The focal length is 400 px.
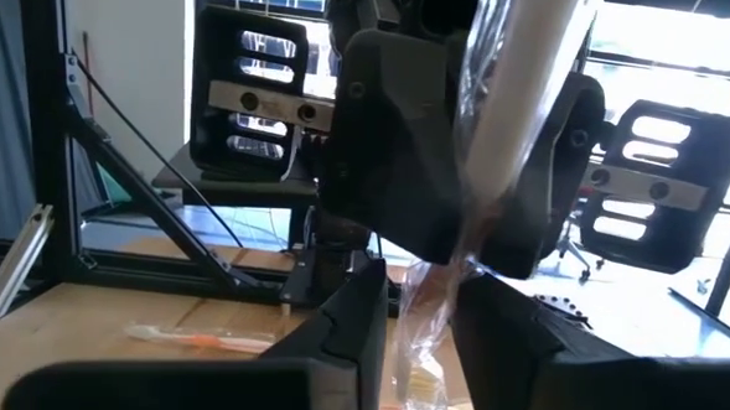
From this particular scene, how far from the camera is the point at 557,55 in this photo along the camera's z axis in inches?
2.59

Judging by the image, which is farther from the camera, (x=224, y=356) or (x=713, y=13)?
(x=713, y=13)

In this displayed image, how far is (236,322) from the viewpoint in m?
0.512

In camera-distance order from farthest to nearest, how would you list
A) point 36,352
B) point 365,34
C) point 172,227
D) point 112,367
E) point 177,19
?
point 177,19, point 172,227, point 36,352, point 365,34, point 112,367

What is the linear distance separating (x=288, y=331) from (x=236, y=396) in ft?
1.626

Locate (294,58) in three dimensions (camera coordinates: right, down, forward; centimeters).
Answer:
(-2.6, -5.4, 14.9)

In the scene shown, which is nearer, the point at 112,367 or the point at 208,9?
the point at 112,367

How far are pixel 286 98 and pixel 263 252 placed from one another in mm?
604

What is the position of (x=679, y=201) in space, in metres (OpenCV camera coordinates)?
(0.109, -0.001, 0.133)

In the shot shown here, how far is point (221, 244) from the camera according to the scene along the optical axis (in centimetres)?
73.8

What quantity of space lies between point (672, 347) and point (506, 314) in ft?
8.936

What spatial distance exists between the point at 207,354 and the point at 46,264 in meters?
0.281

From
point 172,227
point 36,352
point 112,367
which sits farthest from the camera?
point 172,227

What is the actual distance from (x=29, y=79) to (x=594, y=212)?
598 mm

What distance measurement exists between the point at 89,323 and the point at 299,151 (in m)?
0.461

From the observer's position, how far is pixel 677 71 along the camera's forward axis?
319.1cm

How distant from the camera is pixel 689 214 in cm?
13.3

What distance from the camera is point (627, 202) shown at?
14.3 cm

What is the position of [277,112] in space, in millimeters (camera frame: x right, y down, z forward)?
(-31, -33, 145)

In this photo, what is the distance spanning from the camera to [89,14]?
9.573 feet

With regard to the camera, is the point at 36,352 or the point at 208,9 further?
the point at 36,352

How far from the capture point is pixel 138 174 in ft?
1.777

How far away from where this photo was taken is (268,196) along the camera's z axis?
85.6 centimetres
